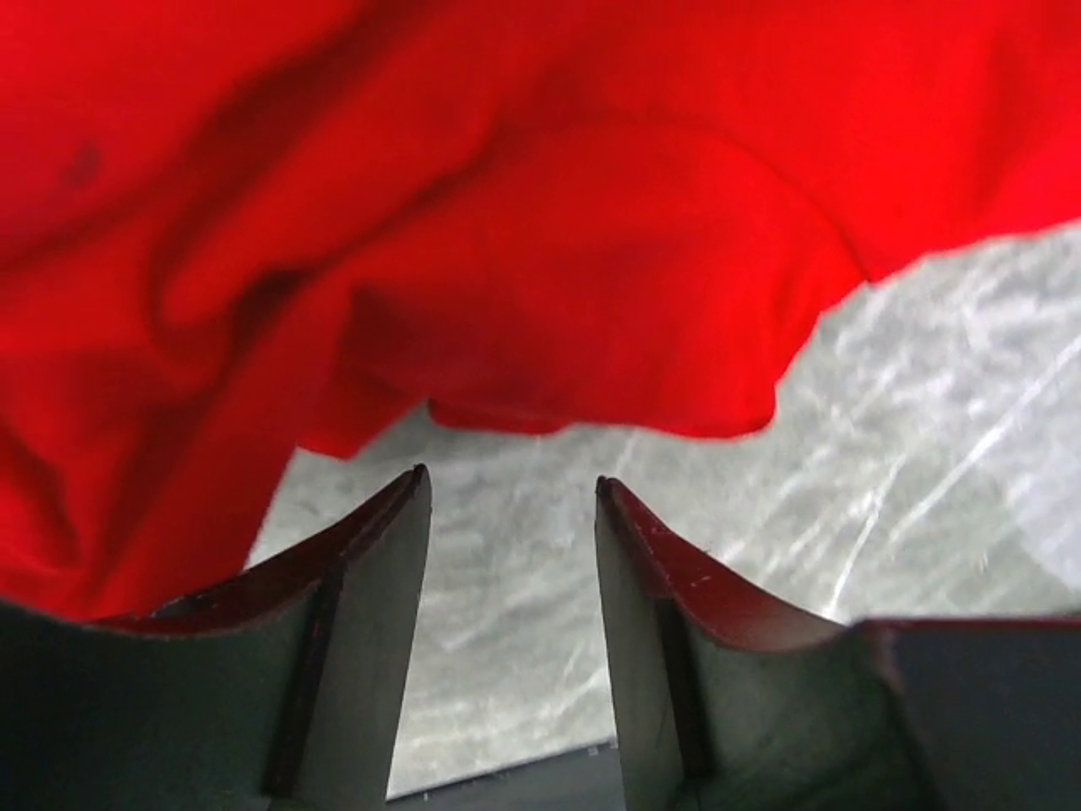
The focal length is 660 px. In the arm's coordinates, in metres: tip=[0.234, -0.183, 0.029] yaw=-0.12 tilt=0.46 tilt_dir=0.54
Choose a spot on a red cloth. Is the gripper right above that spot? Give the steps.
Red cloth: pixel (693, 190)
Going straight down, the gripper lands at: (484, 434)
Error right in the image ~ 0.038 m
Error up in the image ~ 0.062 m
Image right, in the arm's axes = (cos(yaw), sin(yaw)) = (cos(-0.12), sin(-0.12)) = (0.993, -0.120)
Image up, in the arm's axes = (-sin(yaw), cos(yaw)) = (0.120, 0.993)
Move = error right * image right + error up * image up = 0.038 * (0.993, -0.120) + 0.062 * (0.120, 0.993) = (0.045, 0.057) m
Goal = tip + move = (0.234, -0.183) + (0.045, 0.057) = (0.279, -0.126) m
Length of the move = sqrt(0.045**2 + 0.057**2) = 0.073 m
Lined up (within 0.02 m)? 0.073 >= 0.02, so no
